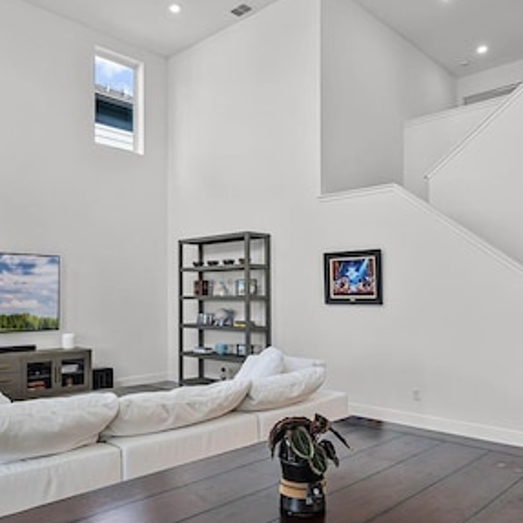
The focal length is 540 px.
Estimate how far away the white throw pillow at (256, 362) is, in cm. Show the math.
Edge pixels: (234, 375), (283, 359)
Real span ≈ 37.8 cm
Apparent span = √((283 − 234)² + (375 − 359)²) = 52 px
Depth = focal length × real span ÷ apparent span = 540 × 37.8 ÷ 52 = 392.5 cm
